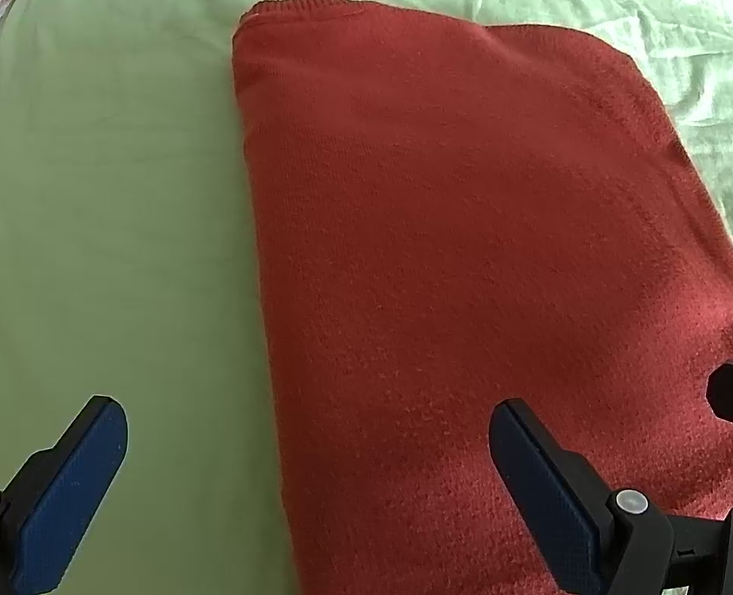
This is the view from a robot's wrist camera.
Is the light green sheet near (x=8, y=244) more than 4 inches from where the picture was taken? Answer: Yes
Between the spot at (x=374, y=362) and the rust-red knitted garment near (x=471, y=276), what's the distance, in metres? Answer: 0.046
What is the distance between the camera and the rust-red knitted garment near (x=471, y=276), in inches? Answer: 6.5
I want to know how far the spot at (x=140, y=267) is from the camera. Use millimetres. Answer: 203
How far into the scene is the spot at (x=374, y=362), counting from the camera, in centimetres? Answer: 15.1
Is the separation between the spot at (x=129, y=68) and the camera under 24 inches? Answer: Yes
